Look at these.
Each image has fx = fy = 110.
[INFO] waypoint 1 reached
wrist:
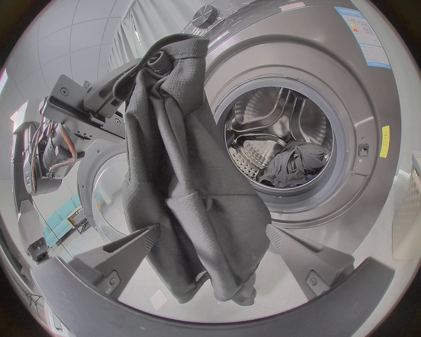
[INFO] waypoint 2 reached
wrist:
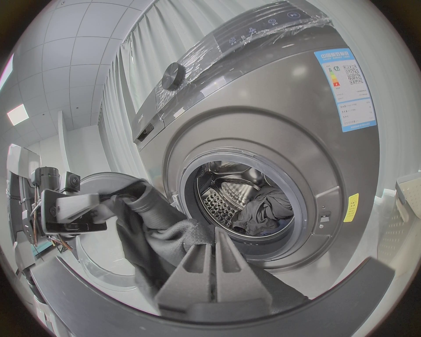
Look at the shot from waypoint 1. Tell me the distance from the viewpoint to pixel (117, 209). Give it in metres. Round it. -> It's 0.29 m away.
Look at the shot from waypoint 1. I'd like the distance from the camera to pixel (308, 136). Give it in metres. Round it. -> Somewhere near 0.34 m.
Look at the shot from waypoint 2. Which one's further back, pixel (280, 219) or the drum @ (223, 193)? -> The drum @ (223, 193), it's more distant.
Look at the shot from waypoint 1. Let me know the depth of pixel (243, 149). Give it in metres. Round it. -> 0.60 m, roughly.
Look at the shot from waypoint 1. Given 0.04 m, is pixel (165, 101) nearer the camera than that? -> No.
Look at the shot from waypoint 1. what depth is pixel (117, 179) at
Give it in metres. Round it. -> Close to 0.27 m.
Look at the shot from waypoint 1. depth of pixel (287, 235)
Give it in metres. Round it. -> The depth is 0.07 m.
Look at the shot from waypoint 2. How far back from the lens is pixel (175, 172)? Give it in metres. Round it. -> Roughly 0.32 m.
